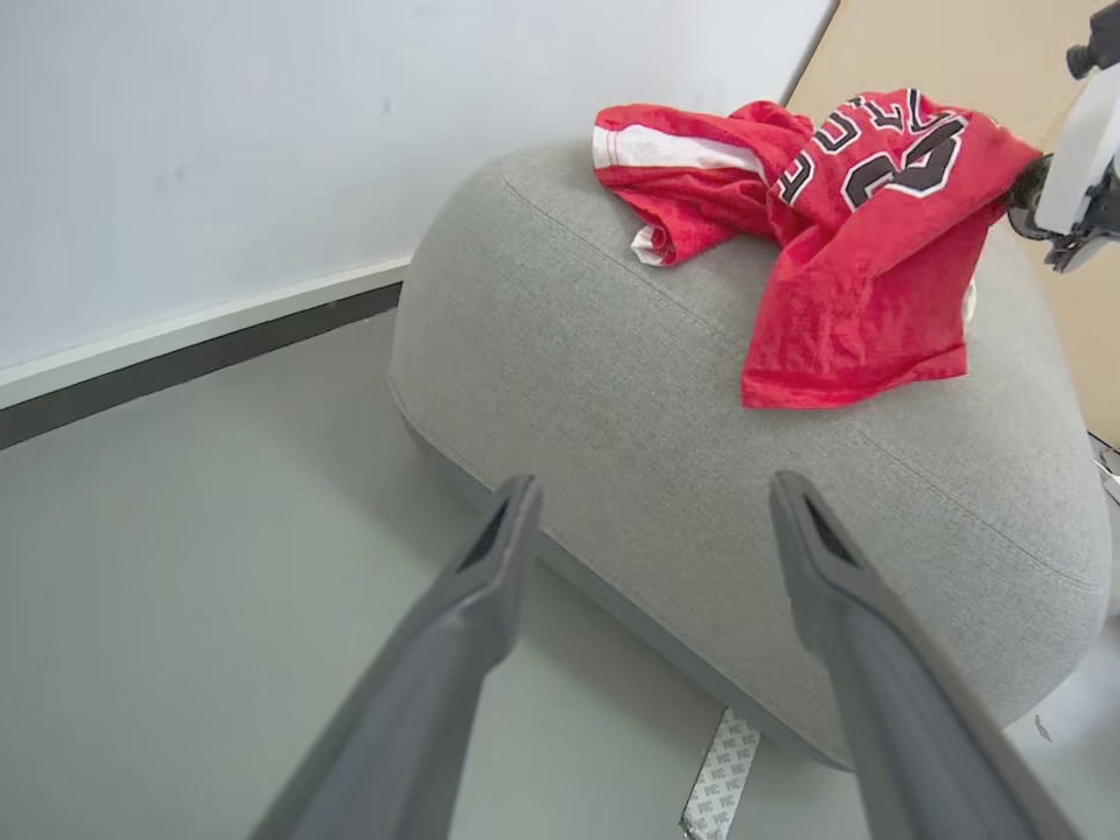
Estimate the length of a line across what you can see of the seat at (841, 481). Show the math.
Physical span ≈ 56.6 cm
Endpoints: (387, 381), (1109, 541)
Apparent span = √((1109 - 387)² + (541 - 381)²) = 740 px
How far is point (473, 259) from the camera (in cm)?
39.8
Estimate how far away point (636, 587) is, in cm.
45.2
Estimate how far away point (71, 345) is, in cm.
44.2
